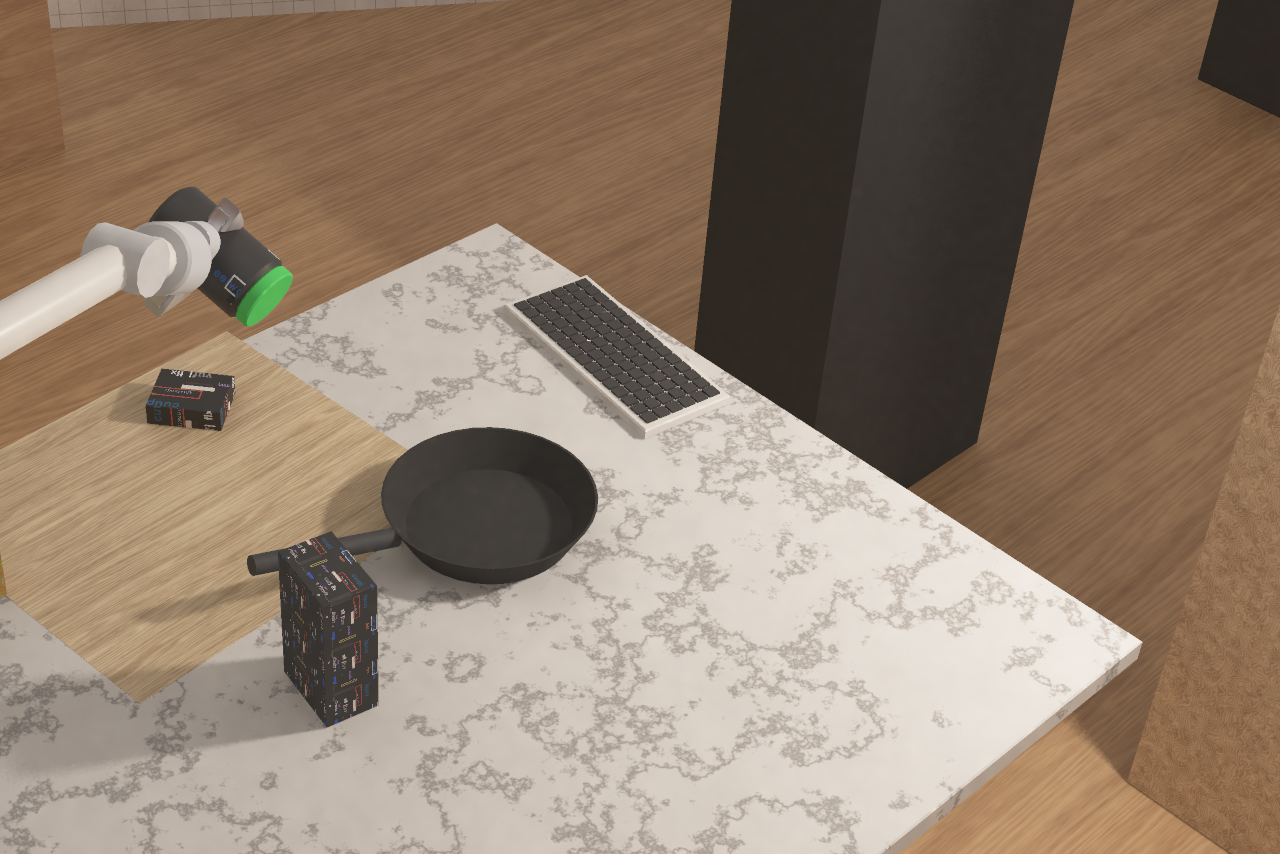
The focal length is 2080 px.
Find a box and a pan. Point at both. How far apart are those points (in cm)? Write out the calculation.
Box: at (329, 628), depth: about 199.9 cm
Pan: at (479, 506), depth: about 235.1 cm
Difference across the image: about 15.6 cm
Depth difference = 235.1 - 199.9 = 35.2 cm
Distance = sqrt(difference across the image^2 + depth difference^2) = sqrt(15.6^2 + 35.2^2) = 38.5 cm
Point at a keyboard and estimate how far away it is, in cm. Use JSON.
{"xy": [616, 356], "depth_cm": 256.8}
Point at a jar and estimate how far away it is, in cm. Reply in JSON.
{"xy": [234, 264], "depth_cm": 214.3}
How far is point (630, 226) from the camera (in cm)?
430.5
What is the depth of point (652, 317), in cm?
405.9
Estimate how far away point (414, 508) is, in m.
2.34
